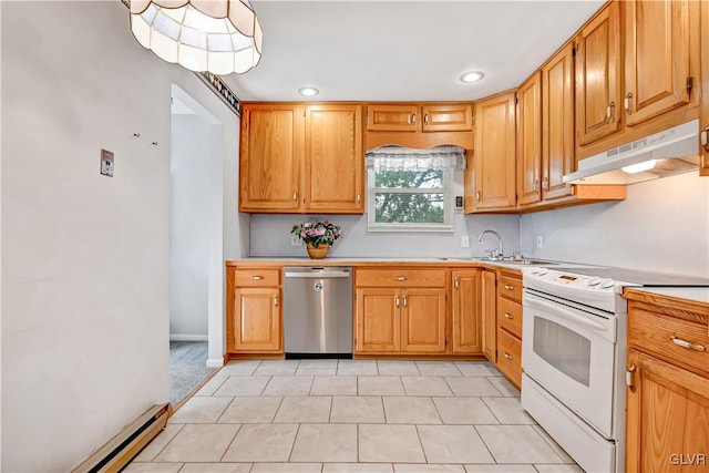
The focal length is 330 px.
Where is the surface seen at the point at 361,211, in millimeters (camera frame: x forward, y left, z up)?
(3225, -70, 247)

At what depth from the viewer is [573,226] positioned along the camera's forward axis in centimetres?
264

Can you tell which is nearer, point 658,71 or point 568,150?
point 658,71

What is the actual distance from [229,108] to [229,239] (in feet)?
3.83

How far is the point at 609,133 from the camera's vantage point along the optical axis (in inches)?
72.0

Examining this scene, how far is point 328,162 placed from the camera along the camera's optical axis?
126 inches

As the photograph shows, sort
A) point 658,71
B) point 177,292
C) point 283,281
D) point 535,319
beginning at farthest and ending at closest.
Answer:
point 177,292 → point 283,281 → point 535,319 → point 658,71

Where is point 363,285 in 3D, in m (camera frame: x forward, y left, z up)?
(2.95, -0.08, -0.43)

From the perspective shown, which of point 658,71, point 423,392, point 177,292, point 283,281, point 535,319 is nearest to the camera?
point 658,71

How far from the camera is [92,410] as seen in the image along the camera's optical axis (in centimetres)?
142

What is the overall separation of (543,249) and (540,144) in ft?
3.30

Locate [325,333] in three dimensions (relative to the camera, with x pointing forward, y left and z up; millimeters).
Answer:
(2951, 261, -866)

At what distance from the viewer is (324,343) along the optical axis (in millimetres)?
2955

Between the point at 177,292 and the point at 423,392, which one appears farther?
the point at 177,292

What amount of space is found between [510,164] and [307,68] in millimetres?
1897

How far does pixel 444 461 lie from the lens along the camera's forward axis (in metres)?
1.62

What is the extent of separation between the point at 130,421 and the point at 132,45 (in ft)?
6.19

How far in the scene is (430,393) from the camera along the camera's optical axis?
234cm

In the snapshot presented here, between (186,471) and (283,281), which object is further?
(283,281)

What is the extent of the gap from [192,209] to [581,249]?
3649 mm

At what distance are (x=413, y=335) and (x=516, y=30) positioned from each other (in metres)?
2.38

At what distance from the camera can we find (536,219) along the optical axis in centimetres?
318

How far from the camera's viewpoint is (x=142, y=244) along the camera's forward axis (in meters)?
1.76
